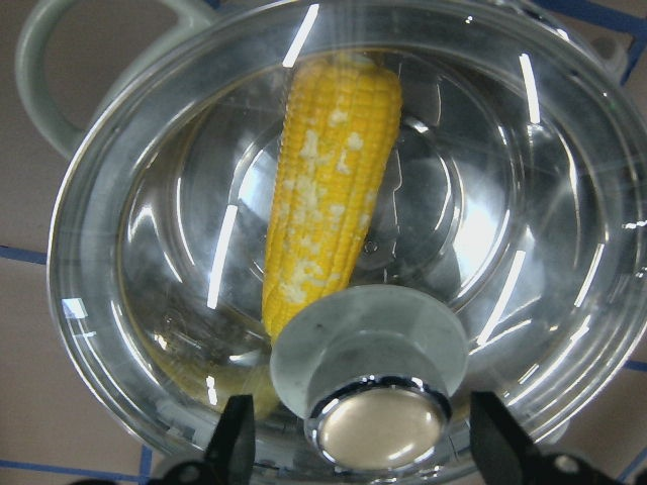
**Question:** distance from camera to the surface at (x=535, y=34)?
**Answer:** Roughly 0.148 metres

**Question:** Would the surface at (x=466, y=201) be more than 0.1 metres from the camera in this shot?
**Answer:** Yes

**Question:** Along the viewing direction, how far away is the surface at (x=114, y=455)?
**Answer:** Roughly 0.423 metres

**Question:** depth of the surface at (x=394, y=363)
**Answer:** Roughly 0.139 metres

**Question:** Please report the distance between the lens and the surface at (x=624, y=49).
**Answer:** Roughly 0.273 metres

**Question:** Give me the range from the camera to the surface at (x=487, y=372).
**Answer:** Roughly 0.251 metres

**Question:** how far apart the surface at (x=394, y=363) and the surface at (x=624, y=49)
**Answer:** Roughly 0.252 metres

**Question:** Depth of the surface at (x=419, y=258) from the viewer?
**Answer:** Roughly 0.296 metres

